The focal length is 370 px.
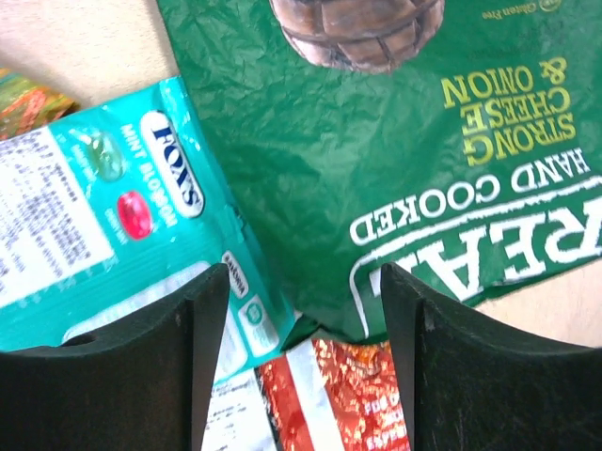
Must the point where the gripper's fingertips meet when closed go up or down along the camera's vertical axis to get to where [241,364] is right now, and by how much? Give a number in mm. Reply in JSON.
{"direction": "down", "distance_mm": 48}

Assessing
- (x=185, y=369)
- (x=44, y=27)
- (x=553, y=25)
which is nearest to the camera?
(x=185, y=369)

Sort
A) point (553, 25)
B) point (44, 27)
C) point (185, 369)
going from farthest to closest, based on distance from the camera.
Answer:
point (553, 25)
point (44, 27)
point (185, 369)

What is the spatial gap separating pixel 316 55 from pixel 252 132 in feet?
0.129

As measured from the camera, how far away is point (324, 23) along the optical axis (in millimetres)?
147

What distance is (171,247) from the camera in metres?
0.148

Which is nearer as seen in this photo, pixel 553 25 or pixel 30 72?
pixel 30 72

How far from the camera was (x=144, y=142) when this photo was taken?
14.2 centimetres

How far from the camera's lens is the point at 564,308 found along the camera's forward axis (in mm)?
258

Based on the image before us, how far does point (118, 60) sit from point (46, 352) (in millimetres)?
131

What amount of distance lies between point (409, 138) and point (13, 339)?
16.0cm

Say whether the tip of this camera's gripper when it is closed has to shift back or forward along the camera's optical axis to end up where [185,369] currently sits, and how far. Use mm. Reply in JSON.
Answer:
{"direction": "back", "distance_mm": 52}

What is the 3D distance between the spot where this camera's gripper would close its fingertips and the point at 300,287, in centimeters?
1.0

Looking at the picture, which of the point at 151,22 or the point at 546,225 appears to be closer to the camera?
the point at 151,22

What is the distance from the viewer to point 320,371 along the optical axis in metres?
0.200

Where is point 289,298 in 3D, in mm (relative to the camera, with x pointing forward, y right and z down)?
(162, -8, 30)

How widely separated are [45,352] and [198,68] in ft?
0.384

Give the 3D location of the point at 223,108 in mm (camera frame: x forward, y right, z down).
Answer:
(146, -33, -48)

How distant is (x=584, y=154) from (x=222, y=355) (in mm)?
191

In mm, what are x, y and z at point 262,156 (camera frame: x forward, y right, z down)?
(148, -18, -29)

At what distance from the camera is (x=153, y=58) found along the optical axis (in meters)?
0.152

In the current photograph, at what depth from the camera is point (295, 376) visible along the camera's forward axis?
19.7cm

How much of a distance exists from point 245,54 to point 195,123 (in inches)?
1.36

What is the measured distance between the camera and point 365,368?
203mm

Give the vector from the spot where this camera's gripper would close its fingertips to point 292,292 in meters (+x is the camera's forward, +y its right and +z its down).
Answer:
(0.009, -0.005, 0.011)

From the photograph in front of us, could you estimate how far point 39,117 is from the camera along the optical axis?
5.35 inches
